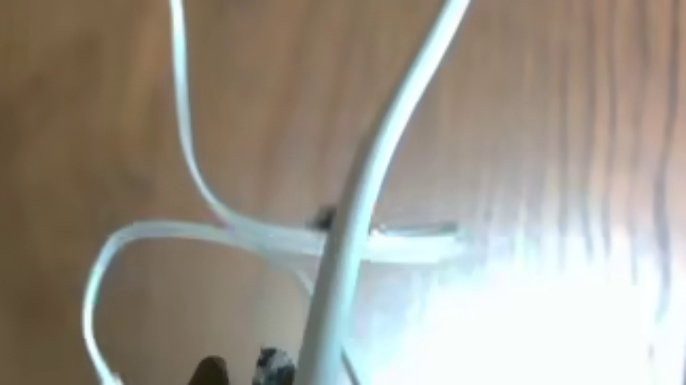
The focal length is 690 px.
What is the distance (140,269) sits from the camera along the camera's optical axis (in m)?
0.311

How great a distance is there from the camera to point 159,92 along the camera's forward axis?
1.011 feet

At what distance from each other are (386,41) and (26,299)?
208mm

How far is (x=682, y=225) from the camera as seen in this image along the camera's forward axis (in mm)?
374

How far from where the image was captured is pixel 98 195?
11.98 inches

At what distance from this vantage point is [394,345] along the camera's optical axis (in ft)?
1.121

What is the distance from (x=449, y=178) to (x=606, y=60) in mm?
98

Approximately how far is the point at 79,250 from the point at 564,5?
0.260m

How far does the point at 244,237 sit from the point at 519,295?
13.9 cm

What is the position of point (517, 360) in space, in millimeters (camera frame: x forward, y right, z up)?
(358, 84, -83)

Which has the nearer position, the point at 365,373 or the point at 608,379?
the point at 365,373

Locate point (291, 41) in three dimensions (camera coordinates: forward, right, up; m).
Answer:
(0.322, -0.025, 0.071)

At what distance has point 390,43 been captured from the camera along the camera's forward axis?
0.333 metres

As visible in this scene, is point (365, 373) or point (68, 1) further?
point (365, 373)

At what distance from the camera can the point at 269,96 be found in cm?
32.1

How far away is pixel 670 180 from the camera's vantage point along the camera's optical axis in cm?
37.1

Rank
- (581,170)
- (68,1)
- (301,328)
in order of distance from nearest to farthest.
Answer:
(68,1) < (301,328) < (581,170)
